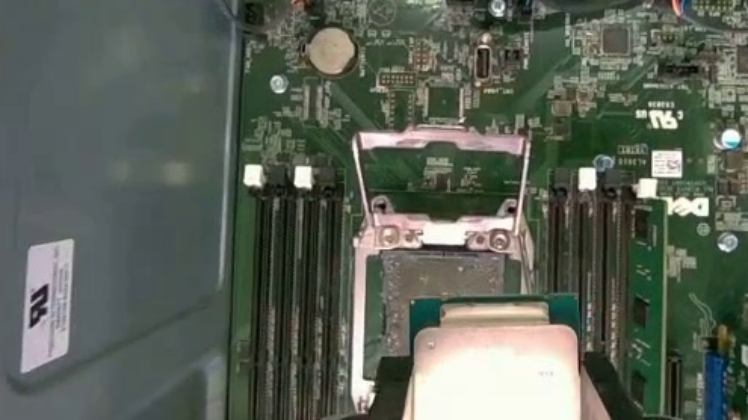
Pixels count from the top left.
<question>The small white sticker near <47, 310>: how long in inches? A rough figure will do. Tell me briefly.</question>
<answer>The longest visible dimension of the small white sticker near <47, 310> is 1 inch.</answer>
